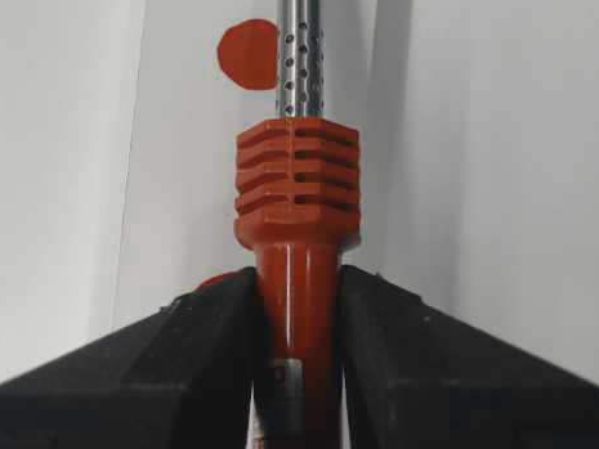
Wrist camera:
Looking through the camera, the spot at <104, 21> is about 21.6 cm away.
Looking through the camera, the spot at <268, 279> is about 15.2 cm away.
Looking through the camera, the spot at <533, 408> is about 8.0 cm away.
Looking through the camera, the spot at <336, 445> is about 14.5 cm away.
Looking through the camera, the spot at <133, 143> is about 20.0 cm away.
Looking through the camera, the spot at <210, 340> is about 10.4 cm away.
